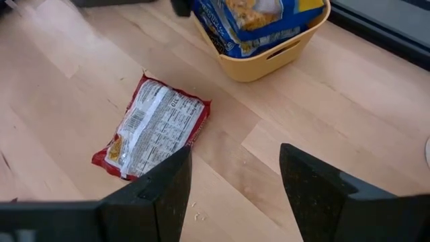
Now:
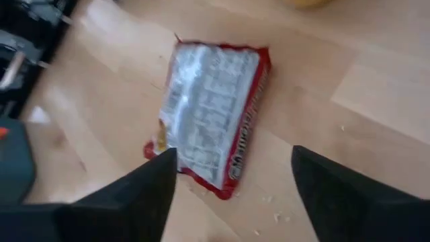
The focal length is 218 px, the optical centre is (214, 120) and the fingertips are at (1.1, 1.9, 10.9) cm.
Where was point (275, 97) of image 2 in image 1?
[208, 134]
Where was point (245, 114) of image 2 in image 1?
[187, 143]
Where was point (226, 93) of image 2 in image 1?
[177, 127]
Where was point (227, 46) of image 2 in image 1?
[182, 92]
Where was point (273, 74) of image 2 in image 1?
[210, 119]
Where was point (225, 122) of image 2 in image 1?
[173, 146]
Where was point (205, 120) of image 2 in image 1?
[158, 143]
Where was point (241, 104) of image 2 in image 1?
[186, 137]
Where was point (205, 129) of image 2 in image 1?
[157, 149]
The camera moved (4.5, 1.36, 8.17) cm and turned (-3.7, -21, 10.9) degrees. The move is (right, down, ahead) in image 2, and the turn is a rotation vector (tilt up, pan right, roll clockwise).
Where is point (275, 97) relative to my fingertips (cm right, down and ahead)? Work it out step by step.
Match in image 1: (208, 134)
Lens distortion: small
Corrected for the turn = (208, 134) rotated by (3.7, 21, -10.9) degrees = (292, 113)
Disparity in x = 292 - 275 = 17 px
Pixels from centre = 292 - 214 = 78 px
Depth = (focal length * move right - pixels from centre * move ahead) / disparity = (218 * 4.5 - 78 * 8.17) / 17 = (981 - 637.26) / 17 = 343.74 / 17 = 20.2 cm
Right of the camera = (x - centre x) * depth / focal length = (275 - 214) * 20.2 / 218 = 5.7 cm
Down from the camera = (y - centre y) * depth / focal length = (97 - 120) * 20.2 / 218 = -2.1 cm
Offset = (right, down, depth) - fingertips = (5.7, -2.1, 20.2) - (1.1, 1.9, 10.9) = (4.6, -4.0, 9.3) cm
Would the fingertips close on that exact spot? no
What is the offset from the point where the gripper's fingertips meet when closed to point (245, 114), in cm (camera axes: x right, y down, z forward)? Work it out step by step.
Match in image 1: (187, 143)
Lens distortion: small
Corrected for the turn = (187, 143) rotated by (3.7, 21, -10.9) degrees = (271, 126)
Disparity in x = 271 - 245 = 26 px
Pixels from centre = 271 - 214 = 57 px
Depth = (focal length * move right - pixels from centre * move ahead) / disparity = (218 * 4.5 - 57 * 8.17) / 26 = (981 - 465.69) / 26 = 515.31 / 26 = 19.8 cm
Right of the camera = (x - centre x) * depth / focal length = (245 - 214) * 19.8 / 218 = 2.8 cm
Down from the camera = (y - centre y) * depth / focal length = (114 - 120) * 19.8 / 218 = -0.5 cm
Offset = (right, down, depth) - fingertips = (2.8, -0.5, 19.8) - (1.1, 1.9, 10.9) = (1.7, -2.4, 8.9) cm
Would the fingertips close on that exact spot? no
